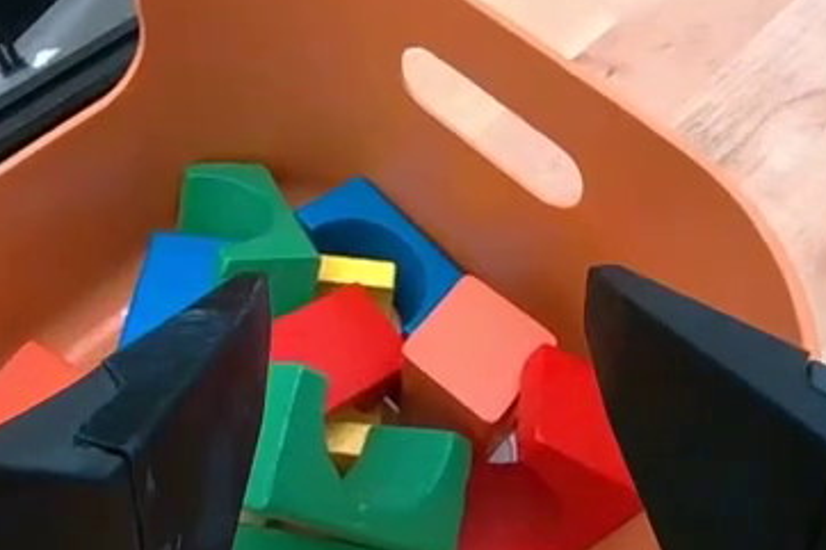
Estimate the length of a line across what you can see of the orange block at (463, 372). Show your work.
True span ~ 3.8 cm
Opposite edges: (434, 424), (505, 299)
Span in the image = sqrt((505 - 434)**2 + (424 - 299)**2) = 144 px
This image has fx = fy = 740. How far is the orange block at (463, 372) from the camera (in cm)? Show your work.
Depth = focal length * true span / span in the image = 740 * 3.8 / 144 = 19.5 cm
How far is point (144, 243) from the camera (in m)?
0.255
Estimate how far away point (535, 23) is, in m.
0.333
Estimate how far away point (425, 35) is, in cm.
19.0
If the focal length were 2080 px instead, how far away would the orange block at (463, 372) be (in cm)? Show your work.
Depth = focal length * true span / span in the image = 2080 * 3.8 / 144 = 54.9 cm
